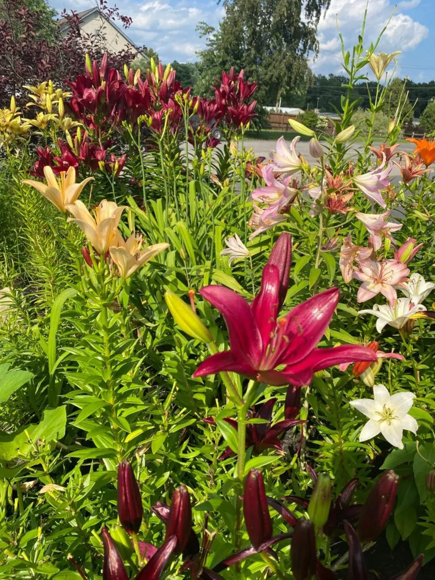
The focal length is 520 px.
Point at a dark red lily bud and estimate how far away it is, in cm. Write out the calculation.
Position in the image: (256, 509)
Opposite edges: (252, 469), (258, 548)
Size in pixels = sqrt((258 - 252)**2 + (548 - 469)**2) = 79 px
True size ~ 6.5 cm
Distance from the camera = focal length * true size / size in pixels = 520 * 6.5 / 79 = 42.8 cm
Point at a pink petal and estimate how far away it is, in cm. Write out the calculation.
Position in the image: (267, 303)
Opposite edges: (263, 353), (270, 265)
Size in pixels = sqrt((270 - 263)**2 + (353 - 265)**2) = 88 px
True size ~ 7.9 cm
Distance from the camera = focal length * true size / size in pixels = 520 * 7.9 / 88 = 46.7 cm
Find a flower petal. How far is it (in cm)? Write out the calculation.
Position in the image: (236, 323)
Opposite edges: (216, 286), (259, 363)
Size in pixels = sqrt((259 - 216)**2 + (363 - 286)**2) = 88 px
True size ~ 7.3 cm
Distance from the camera = focal length * true size / size in pixels = 520 * 7.3 / 88 = 43.1 cm
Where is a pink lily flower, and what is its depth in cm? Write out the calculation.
Position in the image: (273, 334)
Opposite edges: (201, 294), (374, 353)
Size in pixels = sqrt((374 - 201)**2 + (353 - 294)**2) = 183 px
True size ~ 15.4 cm
Distance from the camera = focal length * true size / size in pixels = 520 * 15.4 / 183 = 43.8 cm
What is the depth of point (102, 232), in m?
0.614
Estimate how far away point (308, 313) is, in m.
0.451
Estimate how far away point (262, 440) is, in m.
0.564
